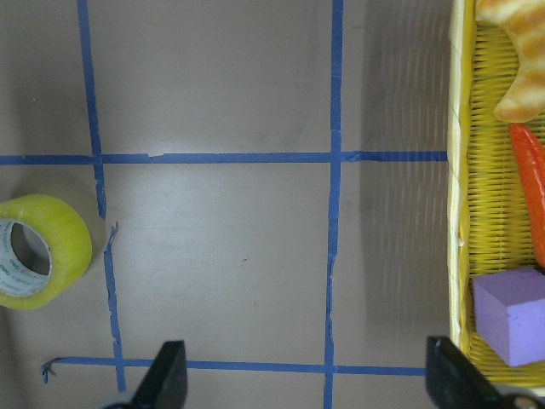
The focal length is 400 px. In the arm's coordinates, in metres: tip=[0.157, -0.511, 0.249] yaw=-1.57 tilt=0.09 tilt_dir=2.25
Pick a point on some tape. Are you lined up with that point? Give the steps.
Tape: pixel (44, 215)
Where the gripper would land: (303, 223)
Offset right in the picture ~ -0.253 m
Offset up in the picture ~ 0.018 m
Picture right, in the arm's axes = (cos(yaw), sin(yaw)) = (cos(-1.57), sin(-1.57)) = (0.001, -1.000)
Picture up, in the arm's axes = (-sin(yaw), cos(yaw)) = (1.000, 0.001)
Move = offset right * picture right + offset up * picture up = -0.253 * (0.001, -1.000) + 0.018 * (1.000, 0.001) = (0.018, 0.253) m
Target = tip + move = (0.157, -0.511) + (0.018, 0.253) = (0.175, -0.258) m
Distance to move = sqrt(0.018**2 + 0.253**2) = 0.254 m
Lined up (within 0.02 m)? 0.254 >= 0.02, so no
